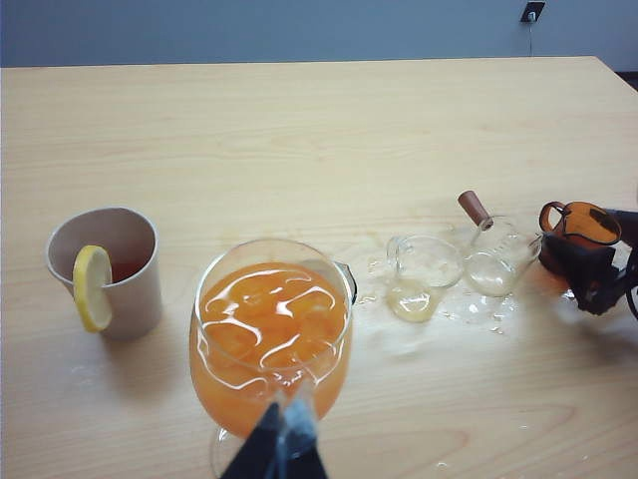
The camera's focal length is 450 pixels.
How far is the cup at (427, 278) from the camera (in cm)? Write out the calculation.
True span ≈ 6.8 cm
Opposite edges: (393, 277), (459, 279)
Apparent span = √((459 − 393)² + (279 − 277)²) = 66 px
Distance = focal length × true span ÷ apparent span = 450 × 6.8 ÷ 66 = 46.4 cm
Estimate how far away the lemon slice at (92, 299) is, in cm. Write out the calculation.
True span ≈ 5.5 cm
Opposite edges: (91, 245), (93, 331)
Apparent span = √((93 − 91)² + (331 − 245)²) = 86 px
Distance = focal length × true span ÷ apparent span = 450 × 5.5 ÷ 86 = 28.8 cm
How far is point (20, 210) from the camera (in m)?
0.454
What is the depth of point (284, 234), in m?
0.475
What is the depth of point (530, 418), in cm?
37.7
